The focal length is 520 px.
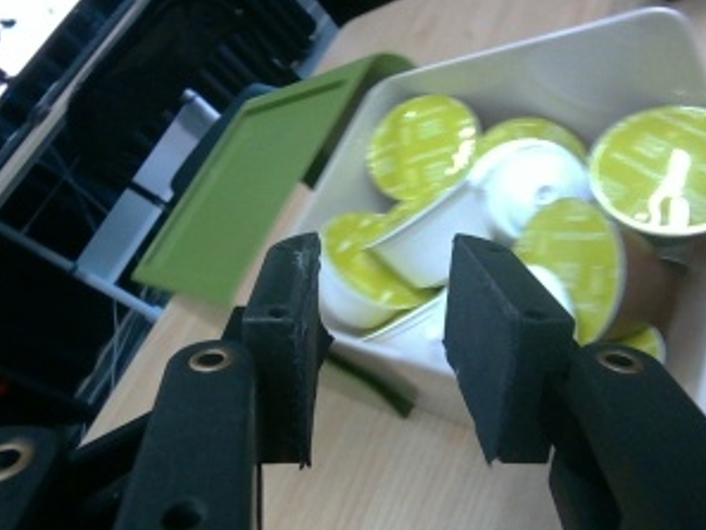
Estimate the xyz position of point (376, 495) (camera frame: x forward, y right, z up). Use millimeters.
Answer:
(269, 12, -120)

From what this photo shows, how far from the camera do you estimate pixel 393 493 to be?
264 mm

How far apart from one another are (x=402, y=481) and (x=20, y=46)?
5.899 feet

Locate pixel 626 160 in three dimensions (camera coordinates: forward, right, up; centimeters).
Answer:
(18.9, 9.9, 3.8)

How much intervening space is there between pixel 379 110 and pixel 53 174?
185.0cm

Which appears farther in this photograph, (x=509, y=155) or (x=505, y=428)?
(x=509, y=155)

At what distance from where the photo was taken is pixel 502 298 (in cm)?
7.7

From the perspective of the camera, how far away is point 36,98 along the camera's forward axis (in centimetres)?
157.5

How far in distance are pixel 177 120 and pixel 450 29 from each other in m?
1.620

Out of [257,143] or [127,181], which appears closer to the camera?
[257,143]

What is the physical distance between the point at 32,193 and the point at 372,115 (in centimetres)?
183.9

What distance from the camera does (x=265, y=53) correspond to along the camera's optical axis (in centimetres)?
110.5

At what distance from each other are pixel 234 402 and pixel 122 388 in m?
0.521

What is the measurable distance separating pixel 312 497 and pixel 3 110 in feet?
5.640

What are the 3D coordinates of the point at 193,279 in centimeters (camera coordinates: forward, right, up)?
(24.6, -7.7, -0.7)

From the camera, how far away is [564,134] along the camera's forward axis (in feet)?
0.727

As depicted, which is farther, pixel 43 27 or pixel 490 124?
pixel 43 27

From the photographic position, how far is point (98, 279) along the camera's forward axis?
1754 mm

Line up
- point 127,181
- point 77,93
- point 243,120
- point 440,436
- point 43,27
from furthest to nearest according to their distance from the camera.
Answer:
point 43,27 → point 127,181 → point 77,93 → point 243,120 → point 440,436

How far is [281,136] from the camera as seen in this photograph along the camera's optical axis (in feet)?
0.906

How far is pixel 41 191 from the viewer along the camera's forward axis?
173.4cm

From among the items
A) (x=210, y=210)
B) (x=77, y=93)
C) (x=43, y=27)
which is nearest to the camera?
(x=210, y=210)

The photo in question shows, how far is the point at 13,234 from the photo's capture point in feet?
5.267
